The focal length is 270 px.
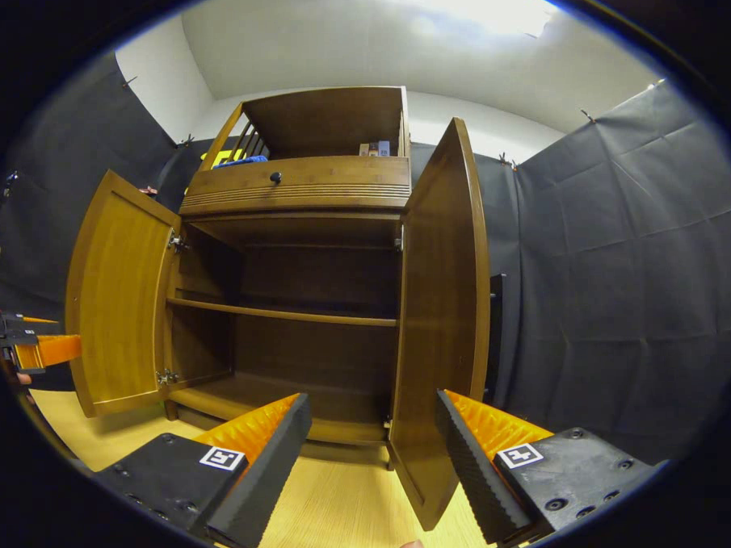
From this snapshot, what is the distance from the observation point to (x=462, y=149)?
0.200 m

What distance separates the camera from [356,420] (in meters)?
0.535

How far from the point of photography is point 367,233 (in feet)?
1.995

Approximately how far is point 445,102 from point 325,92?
2012 mm

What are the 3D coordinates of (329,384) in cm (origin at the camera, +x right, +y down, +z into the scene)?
(-11.7, 40.0, 75.0)

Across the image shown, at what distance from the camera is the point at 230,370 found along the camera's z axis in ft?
2.404

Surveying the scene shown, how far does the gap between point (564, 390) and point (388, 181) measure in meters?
1.003

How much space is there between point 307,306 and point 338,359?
21.6 cm

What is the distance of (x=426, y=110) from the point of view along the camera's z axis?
6.235ft

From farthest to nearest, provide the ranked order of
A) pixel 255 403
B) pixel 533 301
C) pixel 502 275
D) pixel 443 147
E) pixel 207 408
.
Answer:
pixel 533 301
pixel 255 403
pixel 207 408
pixel 443 147
pixel 502 275

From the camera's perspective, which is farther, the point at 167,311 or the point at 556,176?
the point at 556,176

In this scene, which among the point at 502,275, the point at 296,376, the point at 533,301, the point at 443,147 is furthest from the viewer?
the point at 533,301

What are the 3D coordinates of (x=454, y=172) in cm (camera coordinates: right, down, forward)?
(8.5, -11.1, 22.0)

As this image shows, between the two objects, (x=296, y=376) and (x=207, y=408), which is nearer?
(x=207, y=408)

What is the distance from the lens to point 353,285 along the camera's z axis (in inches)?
31.85

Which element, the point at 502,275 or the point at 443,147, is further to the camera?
the point at 443,147

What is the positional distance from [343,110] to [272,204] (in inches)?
23.00

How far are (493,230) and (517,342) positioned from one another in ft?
2.026

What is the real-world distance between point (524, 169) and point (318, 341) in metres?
1.422

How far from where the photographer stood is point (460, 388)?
0.165 meters

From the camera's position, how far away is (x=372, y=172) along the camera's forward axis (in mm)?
514

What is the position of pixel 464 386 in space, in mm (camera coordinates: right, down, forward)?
(71, 92, 160)

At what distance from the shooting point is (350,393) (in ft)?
2.393
